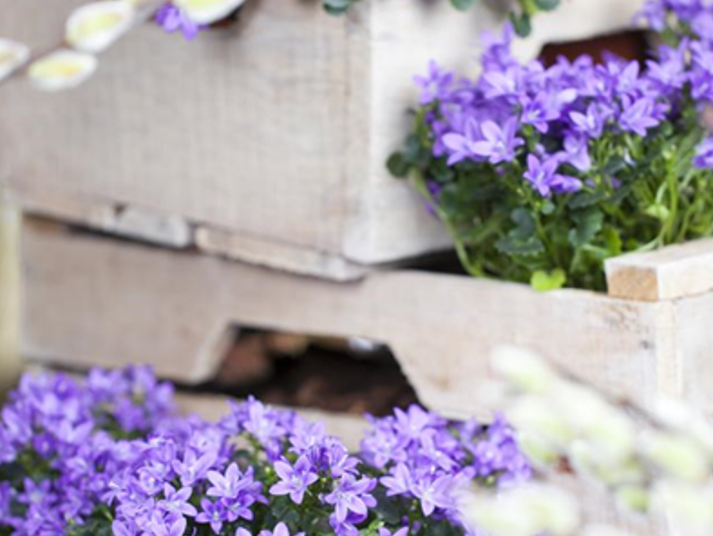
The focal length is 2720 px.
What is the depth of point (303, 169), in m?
1.233
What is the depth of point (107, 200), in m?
1.331
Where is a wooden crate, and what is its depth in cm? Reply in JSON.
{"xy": [247, 109], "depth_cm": 125.3}
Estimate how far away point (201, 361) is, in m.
1.326
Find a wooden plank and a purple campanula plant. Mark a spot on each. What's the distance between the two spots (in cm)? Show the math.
Wooden plank: pixel (370, 306), depth ≈ 123.1 cm
Purple campanula plant: pixel (587, 153), depth ≈ 112.9 cm
Gap across the image ≈ 11.0 cm
Depth gap = 123.1 - 112.9 = 10.2 cm
Straight-line distance = √(gap across the image² + depth gap²) = √(11.0² + 10.2²) = 15.0 cm
